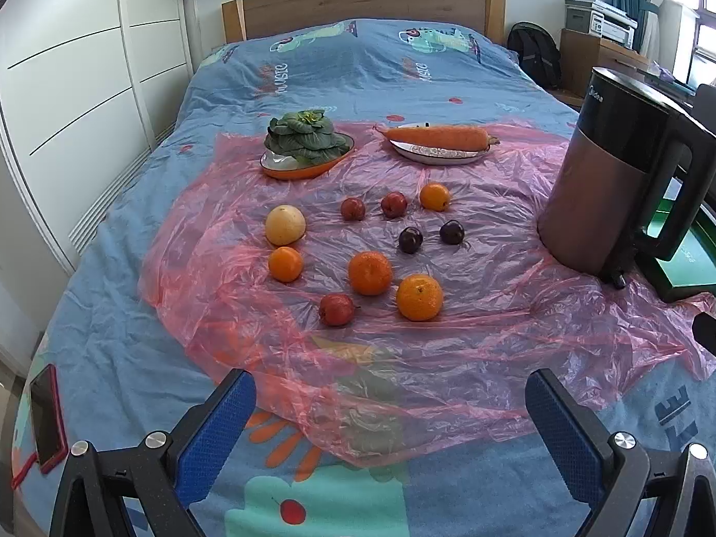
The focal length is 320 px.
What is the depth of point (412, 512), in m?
0.183
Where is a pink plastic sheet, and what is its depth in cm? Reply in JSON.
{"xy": [385, 388], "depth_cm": 25.0}
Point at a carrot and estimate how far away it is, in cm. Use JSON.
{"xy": [451, 137], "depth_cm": 51.5}
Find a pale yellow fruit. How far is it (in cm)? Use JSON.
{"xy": [284, 223], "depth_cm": 36.7}
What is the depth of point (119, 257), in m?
0.375
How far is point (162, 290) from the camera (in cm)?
30.0
